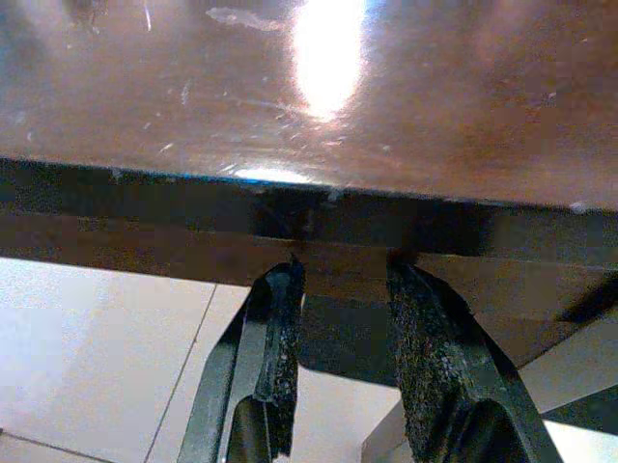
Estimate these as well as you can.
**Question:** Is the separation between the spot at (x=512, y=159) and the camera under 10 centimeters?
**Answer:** yes

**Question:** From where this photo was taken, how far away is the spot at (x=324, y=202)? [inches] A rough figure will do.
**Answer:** approximately 3 inches

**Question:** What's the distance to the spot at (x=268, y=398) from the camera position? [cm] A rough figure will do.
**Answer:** approximately 7 centimeters

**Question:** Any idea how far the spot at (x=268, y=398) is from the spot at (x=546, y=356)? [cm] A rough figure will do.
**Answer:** approximately 11 centimeters

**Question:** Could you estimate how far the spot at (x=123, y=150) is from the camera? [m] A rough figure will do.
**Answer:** approximately 0.08 meters

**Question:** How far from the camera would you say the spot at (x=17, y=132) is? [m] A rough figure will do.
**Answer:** approximately 0.08 meters

